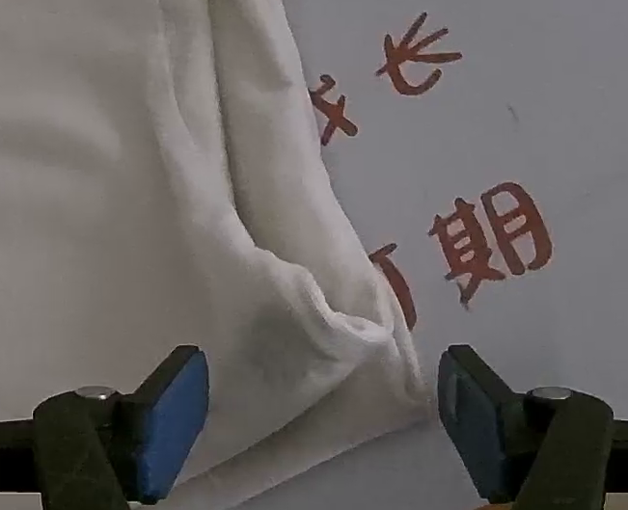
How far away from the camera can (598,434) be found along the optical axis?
82 millimetres

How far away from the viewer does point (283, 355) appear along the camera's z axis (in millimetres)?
169

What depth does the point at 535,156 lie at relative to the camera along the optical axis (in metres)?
0.172

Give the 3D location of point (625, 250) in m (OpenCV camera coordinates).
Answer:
(0.070, 0.000, 0.153)

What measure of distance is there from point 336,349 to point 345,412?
0.020 m

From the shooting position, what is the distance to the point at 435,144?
187 millimetres

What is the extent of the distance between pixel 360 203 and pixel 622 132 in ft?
0.234

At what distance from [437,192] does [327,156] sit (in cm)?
3.7

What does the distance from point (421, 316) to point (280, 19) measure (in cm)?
11.1

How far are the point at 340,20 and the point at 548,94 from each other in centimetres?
7.7

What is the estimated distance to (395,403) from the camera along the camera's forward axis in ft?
0.550

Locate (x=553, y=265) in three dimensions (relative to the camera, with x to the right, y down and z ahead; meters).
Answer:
(0.055, 0.003, 0.161)

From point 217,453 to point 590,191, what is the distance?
4.47 inches

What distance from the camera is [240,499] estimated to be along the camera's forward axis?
0.185 meters

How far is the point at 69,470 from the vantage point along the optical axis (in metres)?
0.074

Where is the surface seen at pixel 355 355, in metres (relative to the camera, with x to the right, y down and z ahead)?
(0.009, 0.023, 0.163)

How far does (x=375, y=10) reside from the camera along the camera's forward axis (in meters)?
0.215

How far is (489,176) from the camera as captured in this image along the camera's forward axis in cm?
17.6
